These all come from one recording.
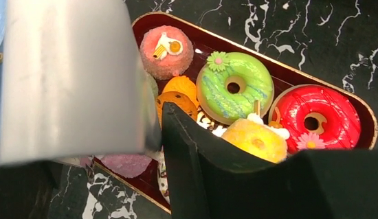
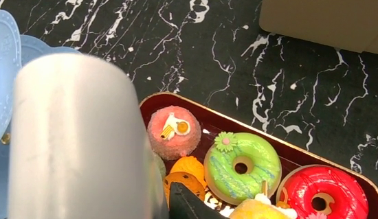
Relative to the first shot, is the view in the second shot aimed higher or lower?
higher
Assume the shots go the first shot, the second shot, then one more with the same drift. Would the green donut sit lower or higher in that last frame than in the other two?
lower
